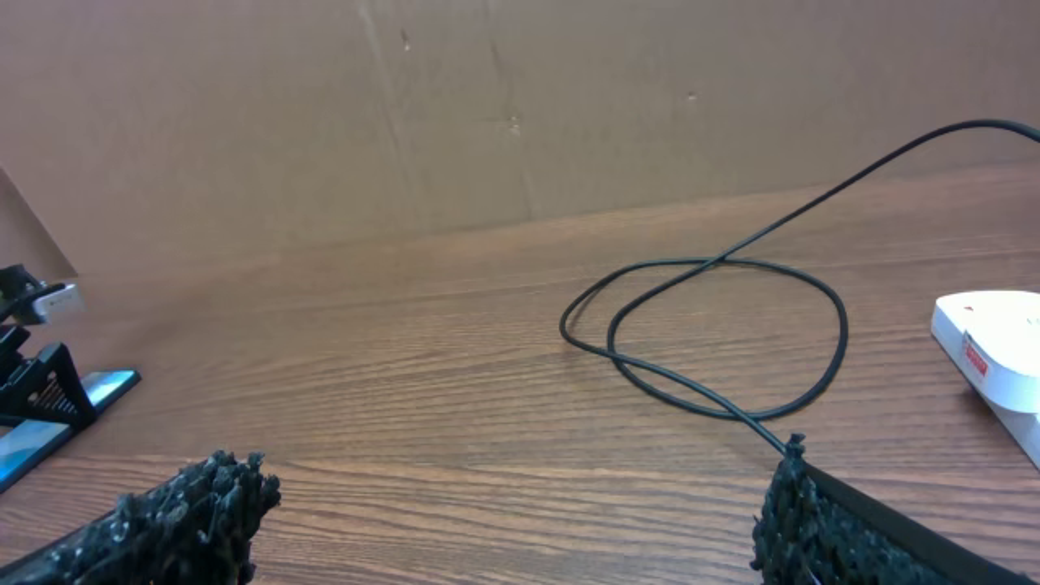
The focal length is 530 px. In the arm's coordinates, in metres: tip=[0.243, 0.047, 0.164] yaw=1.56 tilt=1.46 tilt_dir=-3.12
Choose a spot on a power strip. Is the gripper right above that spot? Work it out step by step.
Power strip: at (983, 319)
Where the gripper would land: below the image
Offset right in the image ≈ 0.247 m
Offset up in the image ≈ 0.196 m
Image right, in the arm's axes = (cos(yaw), sin(yaw)) = (cos(1.56), sin(1.56)) = (0.011, 1.000)
Image up, in the arm's axes = (-sin(yaw), cos(yaw)) = (-1.000, 0.011)
Move = offset right * image right + offset up * image up = 0.247 * (0.011, 1.000) + 0.196 * (-1.000, 0.011) = (-0.193, 0.249) m
Target = tip + move = (0.243, 0.047) + (-0.193, 0.249) = (0.050, 0.296) m
Length of the move = sqrt((-0.193)^2 + 0.249^2) = 0.315 m
Lined up (within 0.02 m)? 0.315 >= 0.02, so no
